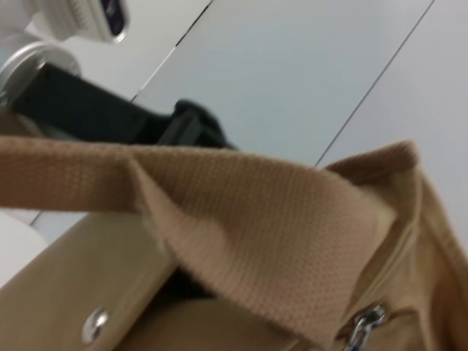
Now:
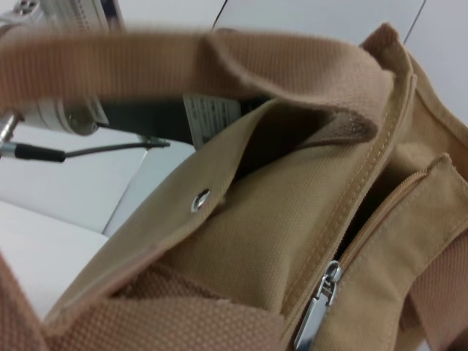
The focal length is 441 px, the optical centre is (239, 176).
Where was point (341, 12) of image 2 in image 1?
[315, 44]
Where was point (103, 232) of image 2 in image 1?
[31, 225]
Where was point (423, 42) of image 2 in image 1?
[389, 89]
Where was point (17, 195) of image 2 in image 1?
out of view
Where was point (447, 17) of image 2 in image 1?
[416, 70]
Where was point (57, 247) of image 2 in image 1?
out of view
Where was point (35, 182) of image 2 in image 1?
out of view
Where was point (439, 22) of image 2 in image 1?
[407, 73]
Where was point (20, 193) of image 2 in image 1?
out of view
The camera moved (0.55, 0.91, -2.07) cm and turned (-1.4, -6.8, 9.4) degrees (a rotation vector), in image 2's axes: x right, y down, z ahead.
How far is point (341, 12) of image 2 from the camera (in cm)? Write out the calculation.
Match in image 1: (315, 44)
Lens distortion: small
Without the rotation = (315, 44) rotated by (1.4, 6.8, -9.4) degrees = (346, 13)
Shift in x = 346 - 341 = 5 px, too small to triangulate
Depth ≈ 70.5 cm
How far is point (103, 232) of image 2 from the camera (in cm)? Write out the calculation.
Match in image 1: (31, 225)
Lens distortion: small
Without the rotation = (31, 225) rotated by (1.4, 6.8, -9.4) degrees = (101, 240)
Shift in y = 240 - 232 = 8 px, too small to triangulate
Depth ≈ 80.0 cm
